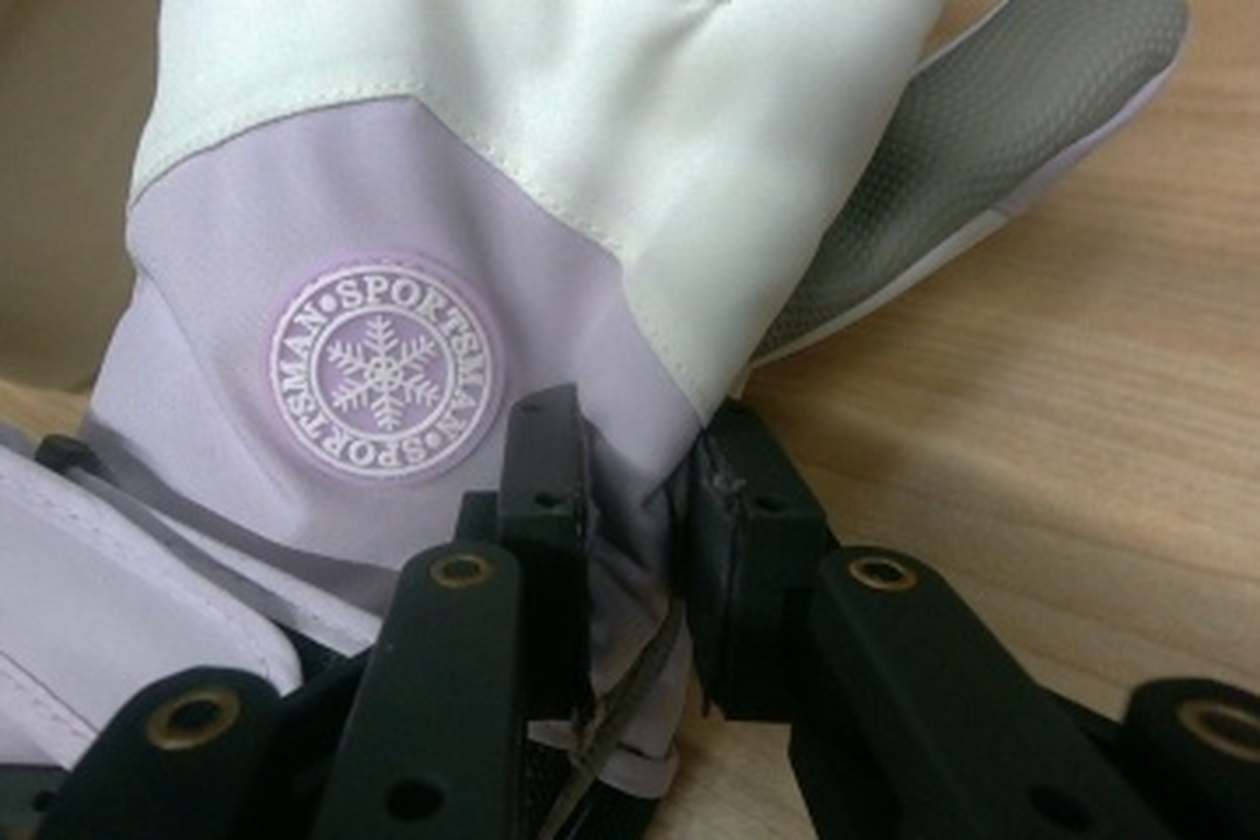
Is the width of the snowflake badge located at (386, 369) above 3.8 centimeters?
No.

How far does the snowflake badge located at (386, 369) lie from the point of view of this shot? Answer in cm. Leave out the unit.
8.6

